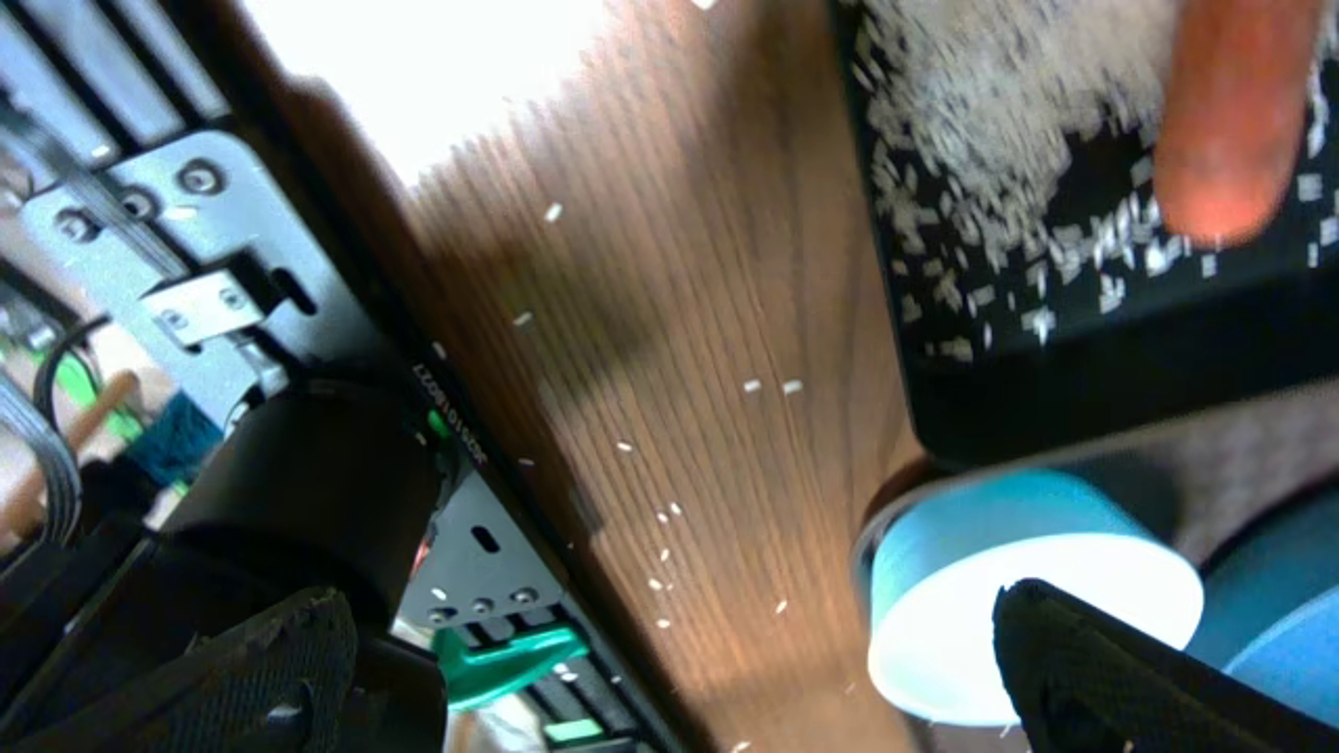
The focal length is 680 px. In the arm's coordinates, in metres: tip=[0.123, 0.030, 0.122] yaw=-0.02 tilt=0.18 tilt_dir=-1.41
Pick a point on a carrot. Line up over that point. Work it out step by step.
Carrot: pixel (1235, 111)
Where the gripper would land: (659, 221)
Error right in the image ≈ 0.134 m
Error up in the image ≈ 0.042 m
Image right, in the arm's axes = (cos(yaw), sin(yaw)) = (cos(-0.02), sin(-0.02)) = (1.000, -0.020)
Image up, in the arm's axes = (-sin(yaw), cos(yaw)) = (0.020, 1.000)
Move = error right × image right + error up × image up = 0.134 × (1.000, -0.020) + 0.042 × (0.020, 1.000) = (0.135, 0.039) m
Target = tip + move = (0.123, 0.030) + (0.135, 0.039) = (0.258, 0.069) m
Length of the move = √(0.135² + 0.039²) = 0.141 m
Lined up already (within 0.02 m)? 0.141 ≥ 0.02, so no
